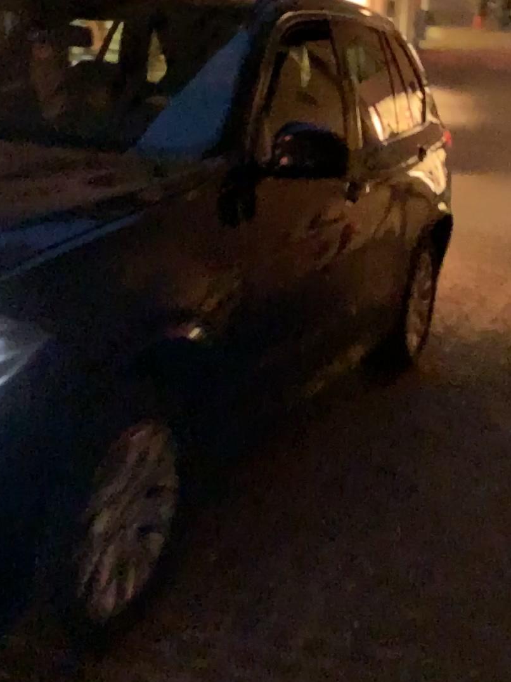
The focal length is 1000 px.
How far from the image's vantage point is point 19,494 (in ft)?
6.81

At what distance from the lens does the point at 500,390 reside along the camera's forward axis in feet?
15.3

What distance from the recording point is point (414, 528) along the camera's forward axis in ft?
10.5

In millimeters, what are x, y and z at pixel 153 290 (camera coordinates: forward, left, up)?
(2419, 247, 122)

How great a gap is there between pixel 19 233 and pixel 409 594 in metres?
1.44

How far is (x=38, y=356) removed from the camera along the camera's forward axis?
2.10 m

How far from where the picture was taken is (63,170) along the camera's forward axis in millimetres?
2636

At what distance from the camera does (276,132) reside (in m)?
3.17

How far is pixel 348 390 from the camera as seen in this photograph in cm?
467

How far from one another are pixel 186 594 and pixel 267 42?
1790mm

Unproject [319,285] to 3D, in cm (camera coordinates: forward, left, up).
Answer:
(350, -22, 19)

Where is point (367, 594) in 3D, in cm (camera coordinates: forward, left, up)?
(277, -31, -71)

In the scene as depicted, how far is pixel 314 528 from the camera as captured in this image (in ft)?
10.5

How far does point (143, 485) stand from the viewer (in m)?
2.55
